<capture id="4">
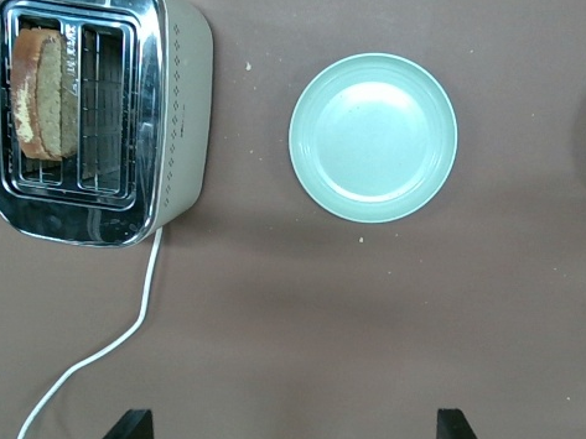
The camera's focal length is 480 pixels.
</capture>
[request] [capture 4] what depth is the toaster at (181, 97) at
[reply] It's roughly 0.472 m from the lens.
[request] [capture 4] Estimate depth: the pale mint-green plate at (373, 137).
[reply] Approximately 0.584 m.
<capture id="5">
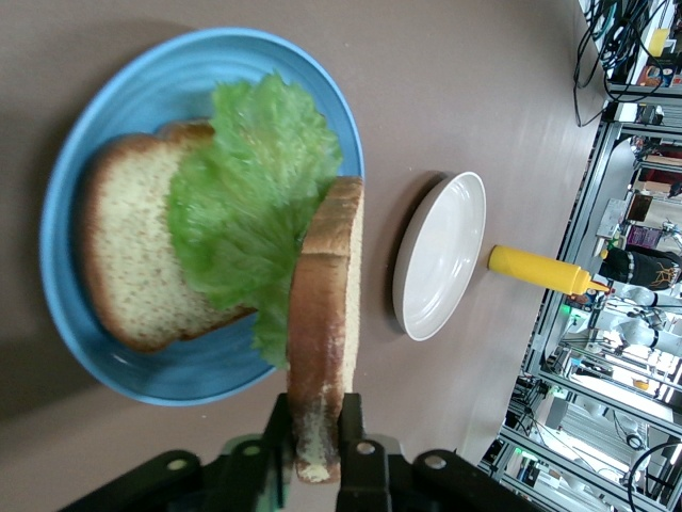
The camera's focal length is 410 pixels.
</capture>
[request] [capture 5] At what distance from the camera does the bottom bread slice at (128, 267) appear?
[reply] Roughly 0.180 m.
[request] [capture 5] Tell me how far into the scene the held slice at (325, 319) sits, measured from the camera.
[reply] It's roughly 0.122 m from the lens.
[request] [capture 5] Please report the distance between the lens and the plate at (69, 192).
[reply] Maybe 0.158 m.
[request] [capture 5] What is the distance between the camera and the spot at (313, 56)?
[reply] The depth is 0.259 m.
